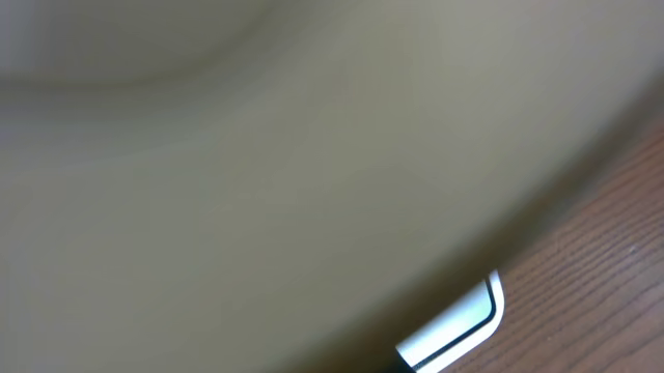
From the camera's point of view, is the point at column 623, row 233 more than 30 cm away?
nope
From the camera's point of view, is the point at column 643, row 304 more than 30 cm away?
nope
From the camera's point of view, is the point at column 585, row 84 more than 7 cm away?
yep
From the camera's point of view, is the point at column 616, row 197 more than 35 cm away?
nope
